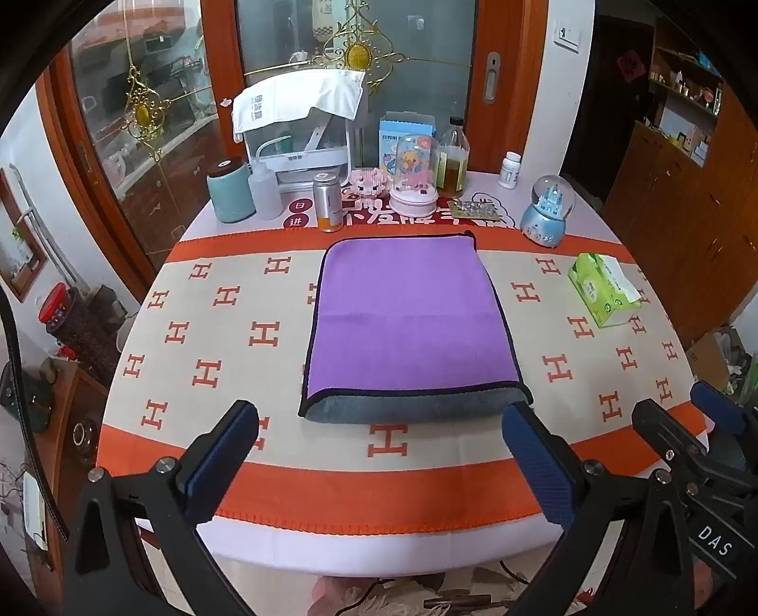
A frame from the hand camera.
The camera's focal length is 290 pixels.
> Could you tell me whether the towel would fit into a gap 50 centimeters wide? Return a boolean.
true
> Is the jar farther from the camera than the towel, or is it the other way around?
jar
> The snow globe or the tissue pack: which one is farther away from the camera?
snow globe
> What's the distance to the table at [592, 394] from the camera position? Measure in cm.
34.8
